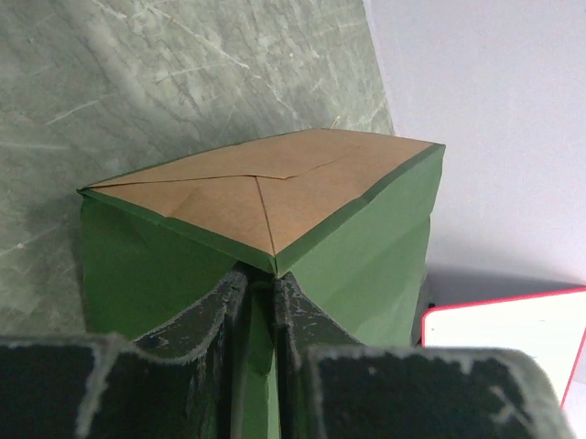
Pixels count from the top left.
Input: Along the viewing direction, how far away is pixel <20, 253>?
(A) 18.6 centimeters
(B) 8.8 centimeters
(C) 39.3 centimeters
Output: A
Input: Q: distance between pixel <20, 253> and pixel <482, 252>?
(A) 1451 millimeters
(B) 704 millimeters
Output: B
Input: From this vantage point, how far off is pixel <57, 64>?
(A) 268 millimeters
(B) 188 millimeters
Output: B
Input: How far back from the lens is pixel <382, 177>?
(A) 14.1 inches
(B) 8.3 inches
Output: B
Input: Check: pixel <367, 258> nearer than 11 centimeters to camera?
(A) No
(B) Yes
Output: A
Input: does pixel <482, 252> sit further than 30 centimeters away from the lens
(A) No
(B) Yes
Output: B
